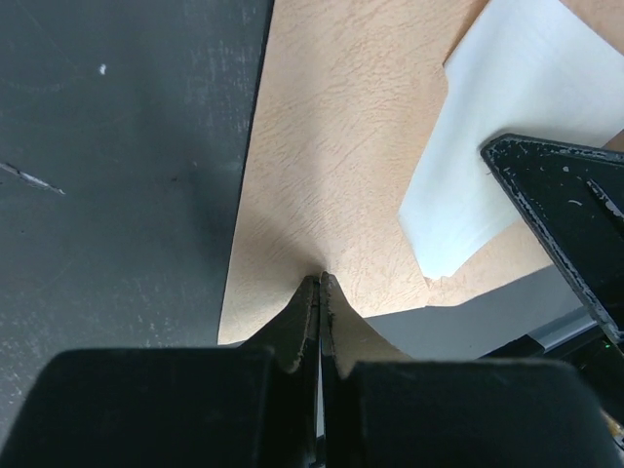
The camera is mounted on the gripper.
range to the spot at (61,253) (cm) = 10.0
straight-line distance the spot at (252,57) to the spot at (341,237) (cm) = 7.2
3D distance between the spot at (207,175) and the spot at (181,216) (cm) = 1.4
line length the spot at (193,246) to the spot at (61,253) (cm) = 3.4
